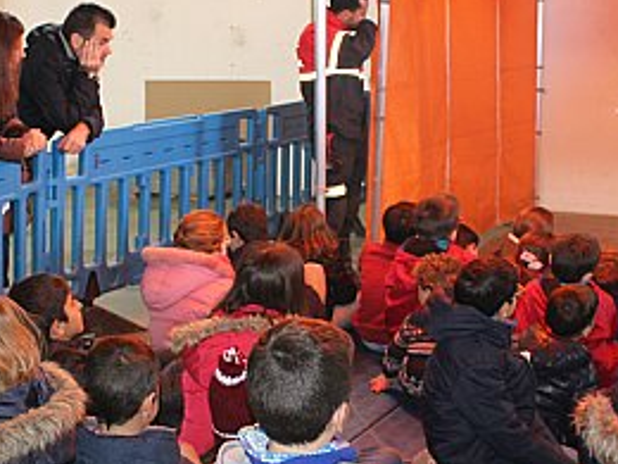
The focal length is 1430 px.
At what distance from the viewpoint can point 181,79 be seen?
44.4 ft

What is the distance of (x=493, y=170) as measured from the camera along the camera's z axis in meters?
10.7

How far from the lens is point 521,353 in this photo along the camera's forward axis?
570cm

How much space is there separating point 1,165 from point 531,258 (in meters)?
2.65

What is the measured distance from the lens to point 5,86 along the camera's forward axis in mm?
6922

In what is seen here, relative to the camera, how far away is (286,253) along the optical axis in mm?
5464

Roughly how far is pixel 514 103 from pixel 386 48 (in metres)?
2.79

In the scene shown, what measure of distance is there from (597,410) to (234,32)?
30.3 ft

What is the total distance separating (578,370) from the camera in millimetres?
5731

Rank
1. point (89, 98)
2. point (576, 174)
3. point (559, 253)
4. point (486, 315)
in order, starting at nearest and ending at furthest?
point (486, 315), point (559, 253), point (89, 98), point (576, 174)

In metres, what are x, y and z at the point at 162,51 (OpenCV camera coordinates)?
(-1.39, -1.71, 13.53)

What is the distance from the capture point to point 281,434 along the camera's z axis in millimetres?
2788

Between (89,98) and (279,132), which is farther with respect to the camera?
(279,132)

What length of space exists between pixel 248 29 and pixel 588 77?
10.5 ft

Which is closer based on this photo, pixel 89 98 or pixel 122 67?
pixel 89 98

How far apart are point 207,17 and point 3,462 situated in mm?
10455

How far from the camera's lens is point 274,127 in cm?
971

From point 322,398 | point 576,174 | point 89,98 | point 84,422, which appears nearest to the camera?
point 322,398

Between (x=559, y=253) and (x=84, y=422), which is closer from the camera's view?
(x=84, y=422)

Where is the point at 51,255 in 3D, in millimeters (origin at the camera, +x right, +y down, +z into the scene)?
(-1381, 127, 7606)

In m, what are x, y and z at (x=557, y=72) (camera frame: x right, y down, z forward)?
(2.08, -1.33, 12.09)

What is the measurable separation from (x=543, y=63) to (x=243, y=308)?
7123 mm

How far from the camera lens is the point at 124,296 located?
30.1ft
